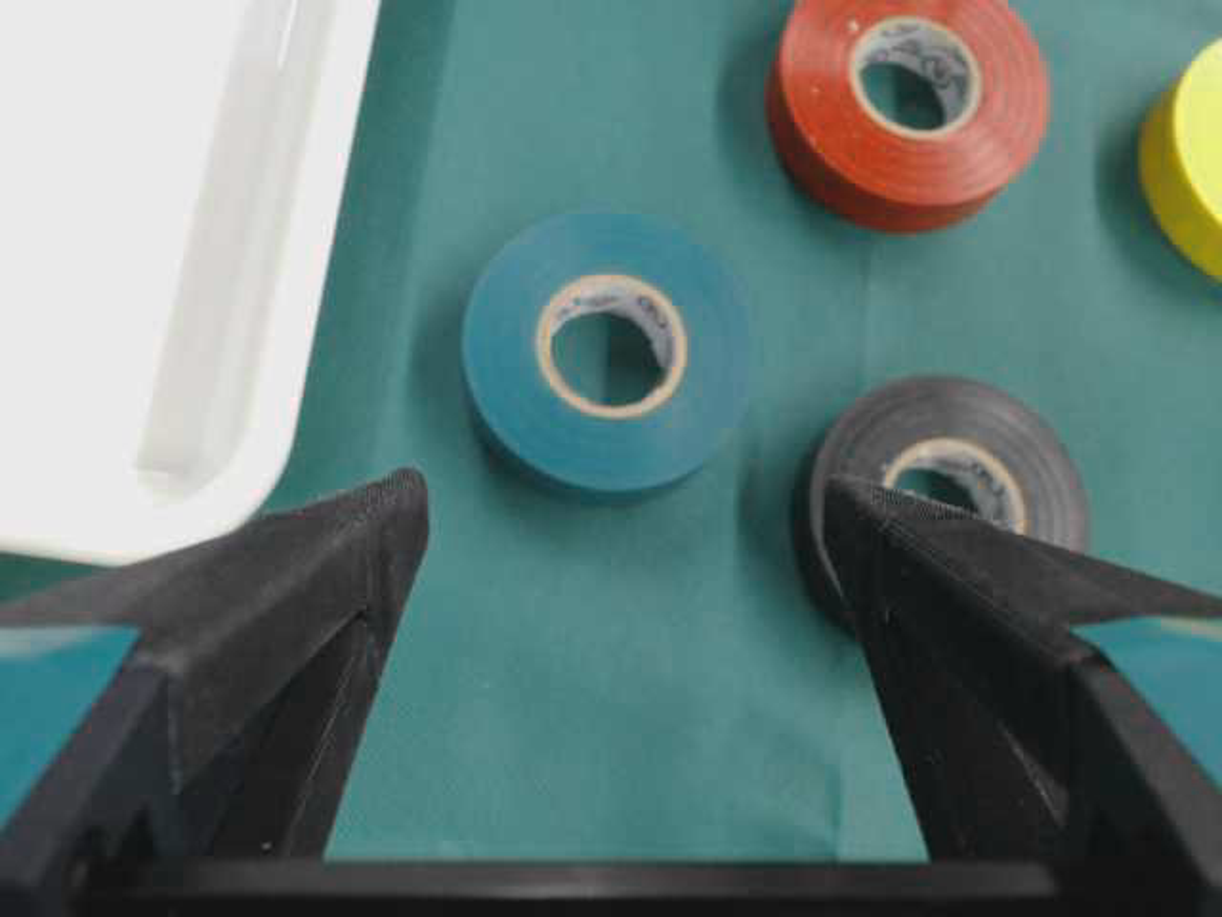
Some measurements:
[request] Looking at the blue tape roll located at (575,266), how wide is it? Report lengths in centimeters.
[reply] roughly 6.9 cm
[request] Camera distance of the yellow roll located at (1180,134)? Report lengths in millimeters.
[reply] 333 mm, roughly.
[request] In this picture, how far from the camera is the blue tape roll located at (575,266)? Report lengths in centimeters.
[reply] Its depth is about 29.9 cm.
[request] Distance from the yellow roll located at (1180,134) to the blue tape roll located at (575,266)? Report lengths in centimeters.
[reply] Roughly 17.5 cm in a straight line.
